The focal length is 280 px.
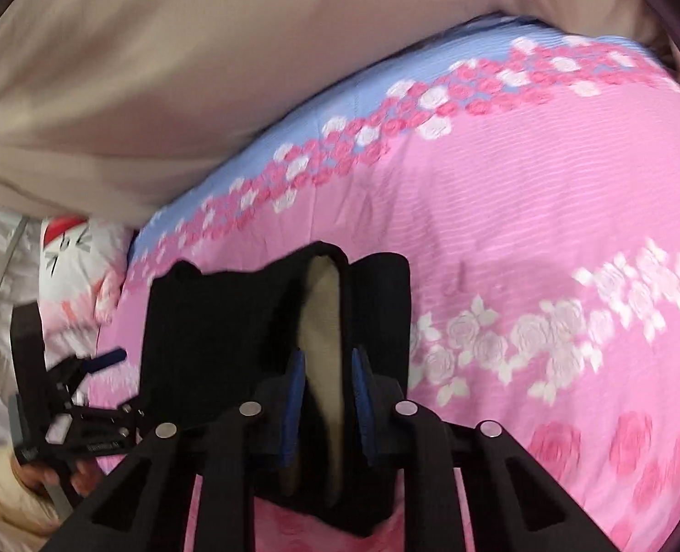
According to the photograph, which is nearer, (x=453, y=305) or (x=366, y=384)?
(x=366, y=384)

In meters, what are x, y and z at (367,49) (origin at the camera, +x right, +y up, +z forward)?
(0.038, 0.281, 0.267)

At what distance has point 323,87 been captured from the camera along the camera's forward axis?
0.34 m

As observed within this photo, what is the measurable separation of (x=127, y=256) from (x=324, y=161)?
758mm

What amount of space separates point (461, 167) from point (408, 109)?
12.6 cm

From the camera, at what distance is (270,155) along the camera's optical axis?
0.43 m

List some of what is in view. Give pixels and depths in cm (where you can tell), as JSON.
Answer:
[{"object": "bedspread", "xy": [513, 213], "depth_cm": 19.0}, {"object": "pants", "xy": [202, 351]}]

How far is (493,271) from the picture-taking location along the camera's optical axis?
0.18 m

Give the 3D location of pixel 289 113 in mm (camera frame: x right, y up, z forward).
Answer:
(-79, 266, 403)

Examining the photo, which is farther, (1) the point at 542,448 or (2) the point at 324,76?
(2) the point at 324,76

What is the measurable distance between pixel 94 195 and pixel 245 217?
0.49 meters

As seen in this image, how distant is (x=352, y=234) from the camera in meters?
0.27

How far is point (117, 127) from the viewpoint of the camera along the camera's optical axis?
28.8 centimetres

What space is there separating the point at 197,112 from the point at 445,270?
1.249 feet

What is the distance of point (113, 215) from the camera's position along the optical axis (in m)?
0.60

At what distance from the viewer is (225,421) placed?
6.8cm

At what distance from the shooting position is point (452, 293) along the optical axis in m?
0.19
